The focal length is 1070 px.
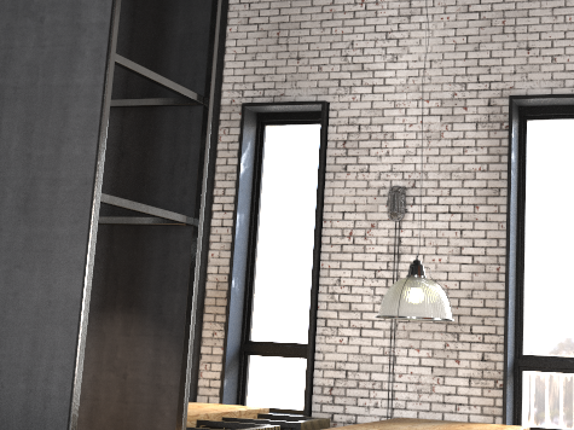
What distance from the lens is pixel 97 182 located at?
4624 millimetres

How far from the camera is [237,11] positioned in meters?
9.81

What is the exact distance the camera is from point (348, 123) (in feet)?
30.3

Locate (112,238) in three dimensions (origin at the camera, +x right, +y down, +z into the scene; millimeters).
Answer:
(-903, 117, 5709)

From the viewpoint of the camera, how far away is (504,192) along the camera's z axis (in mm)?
8617

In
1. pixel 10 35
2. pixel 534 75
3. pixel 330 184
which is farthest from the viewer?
pixel 330 184

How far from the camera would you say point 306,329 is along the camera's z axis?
373 inches

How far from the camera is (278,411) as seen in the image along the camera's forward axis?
371 inches

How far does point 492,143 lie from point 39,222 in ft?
16.1

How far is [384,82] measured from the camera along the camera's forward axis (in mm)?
9172

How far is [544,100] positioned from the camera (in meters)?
8.60

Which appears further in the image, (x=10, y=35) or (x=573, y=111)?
(x=573, y=111)

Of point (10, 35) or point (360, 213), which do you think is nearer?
point (10, 35)

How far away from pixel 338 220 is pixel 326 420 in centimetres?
171

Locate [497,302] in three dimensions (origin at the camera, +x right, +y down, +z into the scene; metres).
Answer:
(1.67, 0.70, 8.54)

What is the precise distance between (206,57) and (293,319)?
14.1 feet

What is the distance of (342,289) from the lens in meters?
9.06

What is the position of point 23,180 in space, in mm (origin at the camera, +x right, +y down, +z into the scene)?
(-1140, -155, 4758)

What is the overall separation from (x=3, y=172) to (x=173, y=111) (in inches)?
44.6

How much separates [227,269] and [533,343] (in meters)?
2.69

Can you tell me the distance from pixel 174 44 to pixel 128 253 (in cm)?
113

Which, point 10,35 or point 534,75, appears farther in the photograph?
point 534,75

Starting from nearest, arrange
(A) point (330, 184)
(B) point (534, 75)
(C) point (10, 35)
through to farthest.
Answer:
(C) point (10, 35) < (B) point (534, 75) < (A) point (330, 184)
